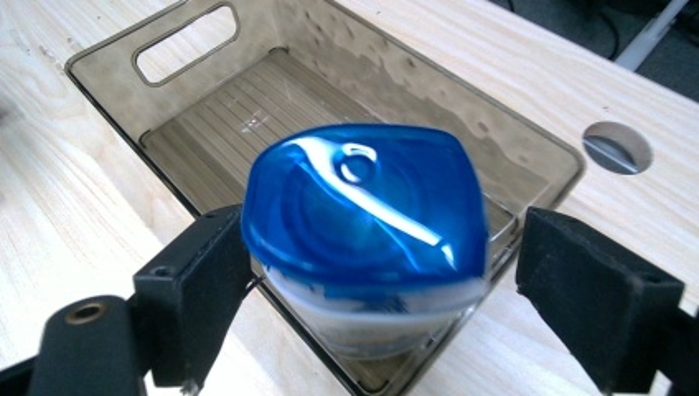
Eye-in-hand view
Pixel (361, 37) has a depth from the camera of 237 mm.
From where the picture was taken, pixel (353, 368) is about 199 mm away.
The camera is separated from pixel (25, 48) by 329 mm.
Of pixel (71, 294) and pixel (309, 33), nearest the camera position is pixel (71, 294).
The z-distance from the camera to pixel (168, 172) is 263 mm.
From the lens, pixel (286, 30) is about 302 mm away.
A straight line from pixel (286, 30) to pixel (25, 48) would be 247 mm long.
